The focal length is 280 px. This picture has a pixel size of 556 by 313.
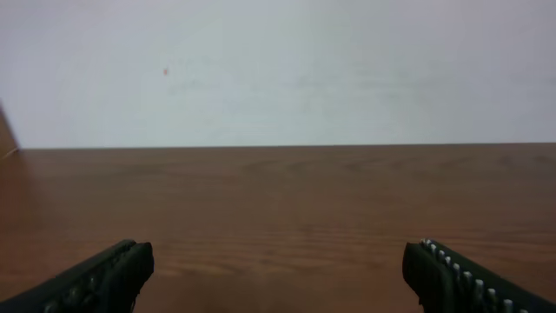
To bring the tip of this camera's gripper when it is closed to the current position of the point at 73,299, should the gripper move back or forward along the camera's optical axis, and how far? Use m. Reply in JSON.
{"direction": "back", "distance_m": 0.033}

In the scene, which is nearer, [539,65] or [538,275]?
[538,275]

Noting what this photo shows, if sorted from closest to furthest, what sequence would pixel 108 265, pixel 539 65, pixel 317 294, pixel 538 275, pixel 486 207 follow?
pixel 108 265 < pixel 317 294 < pixel 538 275 < pixel 486 207 < pixel 539 65

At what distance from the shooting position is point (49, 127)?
2.011 ft

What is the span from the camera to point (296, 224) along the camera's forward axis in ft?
1.349

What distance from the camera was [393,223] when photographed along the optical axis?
0.416 meters

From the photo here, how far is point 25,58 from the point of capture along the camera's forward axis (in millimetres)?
551

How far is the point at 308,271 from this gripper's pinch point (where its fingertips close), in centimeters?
26.4

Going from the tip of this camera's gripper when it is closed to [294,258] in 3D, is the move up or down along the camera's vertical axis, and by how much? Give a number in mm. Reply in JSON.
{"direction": "down", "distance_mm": 94}

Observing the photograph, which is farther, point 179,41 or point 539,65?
point 539,65

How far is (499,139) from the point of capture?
0.669 metres

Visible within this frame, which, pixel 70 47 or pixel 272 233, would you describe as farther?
pixel 70 47

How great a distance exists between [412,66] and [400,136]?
156 mm

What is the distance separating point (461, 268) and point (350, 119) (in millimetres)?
581

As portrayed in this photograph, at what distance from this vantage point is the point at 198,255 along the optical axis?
0.356 m

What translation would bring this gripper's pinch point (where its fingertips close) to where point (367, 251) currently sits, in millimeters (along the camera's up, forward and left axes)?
(-90, 270, -115)

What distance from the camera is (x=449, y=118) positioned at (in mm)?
640

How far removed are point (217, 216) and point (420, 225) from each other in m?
0.301

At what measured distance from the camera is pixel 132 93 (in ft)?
1.925

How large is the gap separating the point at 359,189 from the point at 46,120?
669 millimetres

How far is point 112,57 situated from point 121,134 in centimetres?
16.3

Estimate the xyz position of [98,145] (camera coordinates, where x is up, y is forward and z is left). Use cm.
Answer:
(2.5, 63.5, 41.2)

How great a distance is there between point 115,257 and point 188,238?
1.072 feet

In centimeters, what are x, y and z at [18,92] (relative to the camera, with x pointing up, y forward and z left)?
(13.3, 57.9, 54.2)

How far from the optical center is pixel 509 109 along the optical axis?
63.6 cm

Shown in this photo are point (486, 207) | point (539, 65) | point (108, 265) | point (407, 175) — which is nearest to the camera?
point (108, 265)

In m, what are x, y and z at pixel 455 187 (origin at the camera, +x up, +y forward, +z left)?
(-0.055, 0.504, -0.315)
